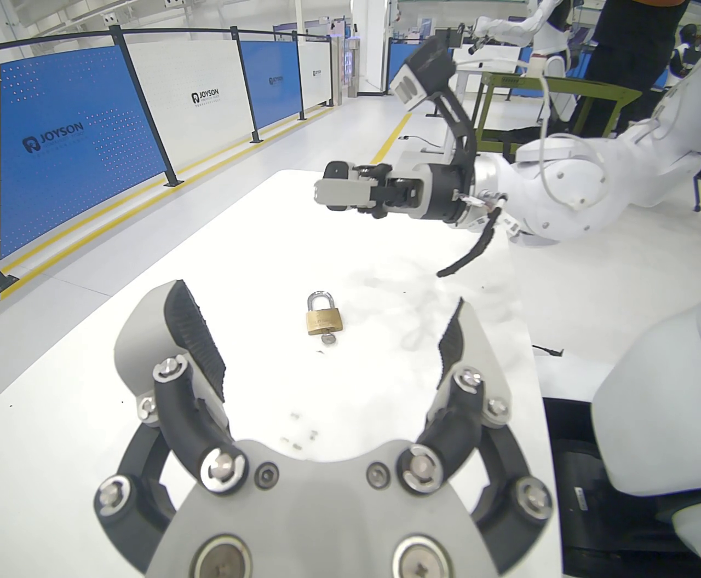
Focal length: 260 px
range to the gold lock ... 33.5 cm.
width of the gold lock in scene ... 4.2 cm.
